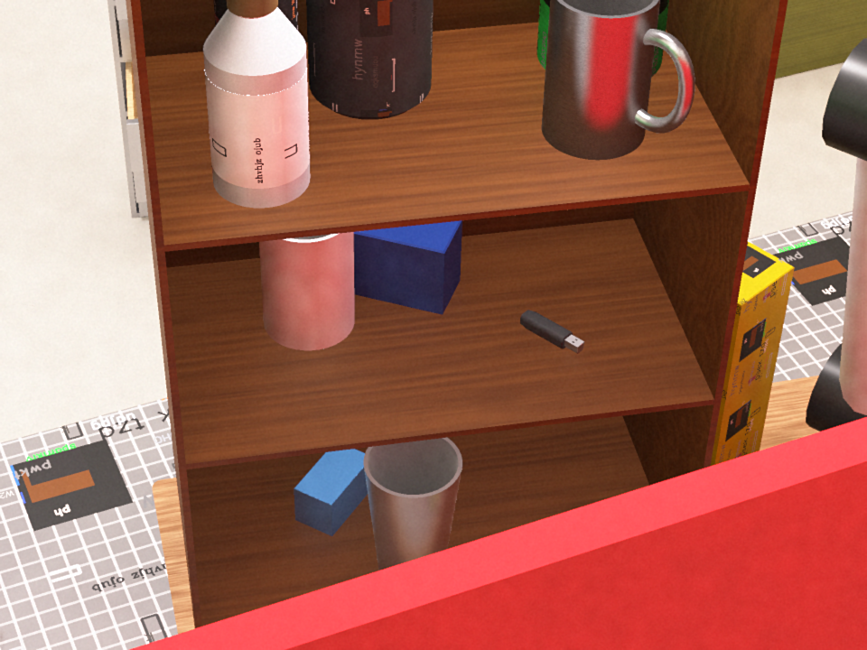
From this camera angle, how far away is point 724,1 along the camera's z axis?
1171 mm

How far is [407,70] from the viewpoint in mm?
1187

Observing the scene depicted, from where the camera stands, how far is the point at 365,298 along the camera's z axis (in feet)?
4.467

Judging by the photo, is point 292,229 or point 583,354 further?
point 583,354

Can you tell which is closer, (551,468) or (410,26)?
(410,26)

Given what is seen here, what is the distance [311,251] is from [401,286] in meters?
0.107

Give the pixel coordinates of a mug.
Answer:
(308, 290)

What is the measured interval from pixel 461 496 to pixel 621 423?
16.0 cm

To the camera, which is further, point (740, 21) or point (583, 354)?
point (583, 354)

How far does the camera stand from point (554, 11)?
113.4 cm

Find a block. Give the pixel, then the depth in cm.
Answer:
(409,264), 132.7 cm

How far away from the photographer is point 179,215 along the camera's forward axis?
1128 mm

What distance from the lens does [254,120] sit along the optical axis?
3.583 feet

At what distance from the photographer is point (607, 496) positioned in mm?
1471

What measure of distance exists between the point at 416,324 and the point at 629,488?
0.256 m

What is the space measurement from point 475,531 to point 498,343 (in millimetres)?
188

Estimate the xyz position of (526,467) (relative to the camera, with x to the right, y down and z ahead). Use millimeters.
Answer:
(76, 116, 1495)

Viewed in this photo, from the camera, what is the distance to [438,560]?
0.643 m

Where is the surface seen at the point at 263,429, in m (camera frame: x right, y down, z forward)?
(-0.116, 0.071, 1.255)
